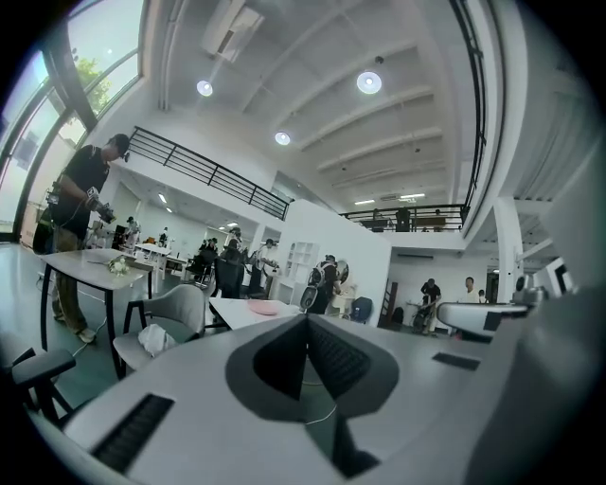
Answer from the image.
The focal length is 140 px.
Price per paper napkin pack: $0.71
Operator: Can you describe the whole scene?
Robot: This is a fisheye view of a bright, white-walled room with a high ceiling, hanging round lights and an upper level with black railings. Several people are standing around the room, including one in a dark cap by a table on the left. There are tables and a chair with a white cloth on it in the foreground.
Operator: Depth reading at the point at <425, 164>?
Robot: ~4.25 metres
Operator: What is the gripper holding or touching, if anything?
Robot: Nothing that can be seen.
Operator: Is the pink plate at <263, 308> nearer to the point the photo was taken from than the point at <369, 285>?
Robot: Yes
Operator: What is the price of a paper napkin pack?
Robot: A paper napkin pack costs $0.71.
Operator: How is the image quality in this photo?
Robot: The picture has strong fisheye distortion with dark corners, and the distant details are soft.
